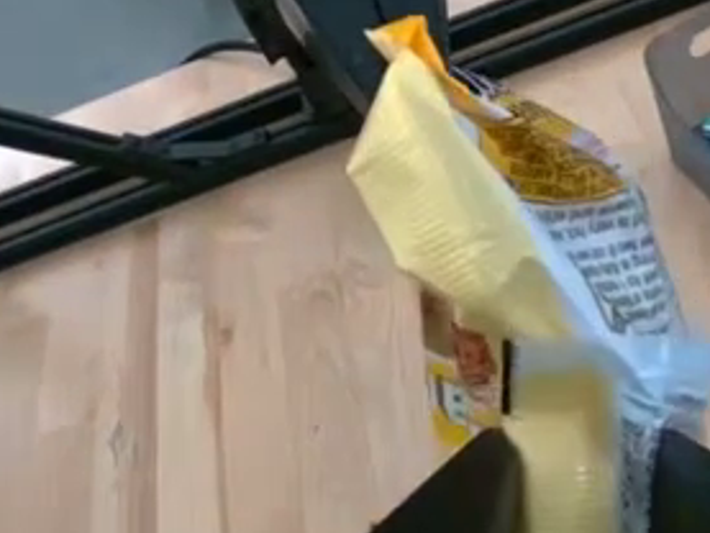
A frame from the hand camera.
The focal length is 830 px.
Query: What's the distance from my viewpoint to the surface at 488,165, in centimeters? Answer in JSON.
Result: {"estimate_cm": 10.4}
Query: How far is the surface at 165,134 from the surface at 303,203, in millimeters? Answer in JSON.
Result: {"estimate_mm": 156}
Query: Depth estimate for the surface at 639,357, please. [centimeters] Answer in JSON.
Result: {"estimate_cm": 10.3}
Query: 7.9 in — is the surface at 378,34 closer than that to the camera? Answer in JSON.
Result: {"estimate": true}
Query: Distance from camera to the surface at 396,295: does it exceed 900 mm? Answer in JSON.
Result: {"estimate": false}
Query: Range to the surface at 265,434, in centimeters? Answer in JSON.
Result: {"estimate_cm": 53.2}
